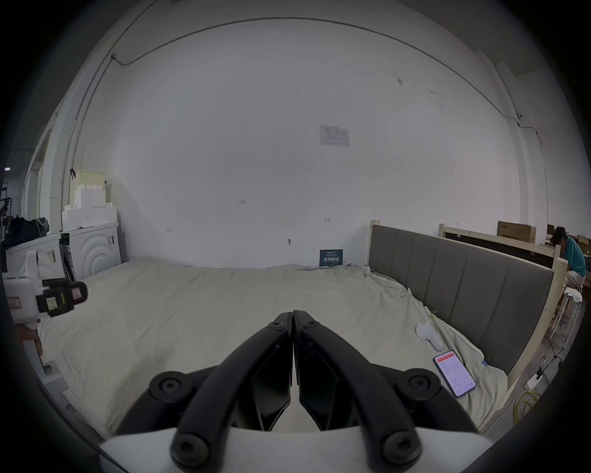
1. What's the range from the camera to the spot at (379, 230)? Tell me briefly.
Roughly 41.1 inches from the viewpoint.
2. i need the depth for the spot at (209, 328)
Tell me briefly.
Estimated at 19.9 inches.
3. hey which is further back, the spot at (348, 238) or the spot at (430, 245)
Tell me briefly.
I'd go with the spot at (348, 238).
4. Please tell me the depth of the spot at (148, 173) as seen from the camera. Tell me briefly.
Close to 42.9 inches.
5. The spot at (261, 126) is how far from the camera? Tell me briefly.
Close to 43.4 inches.
